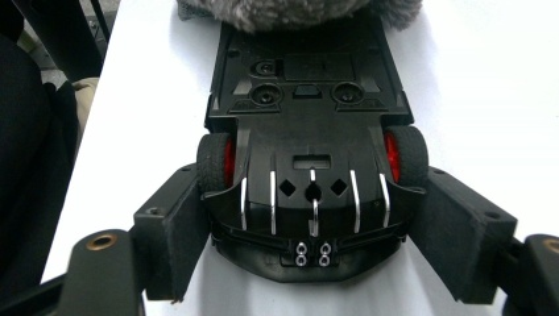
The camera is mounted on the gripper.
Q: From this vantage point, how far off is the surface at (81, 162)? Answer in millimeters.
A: Close to 127 millimeters.
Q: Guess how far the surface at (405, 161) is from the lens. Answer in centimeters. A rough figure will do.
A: About 8 centimeters from the camera.
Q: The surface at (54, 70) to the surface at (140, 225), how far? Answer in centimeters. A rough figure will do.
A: Around 138 centimeters.
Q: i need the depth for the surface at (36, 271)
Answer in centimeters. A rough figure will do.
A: I'd say 18 centimeters.
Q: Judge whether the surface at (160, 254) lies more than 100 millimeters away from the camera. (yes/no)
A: no
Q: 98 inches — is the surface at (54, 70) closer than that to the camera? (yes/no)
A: yes
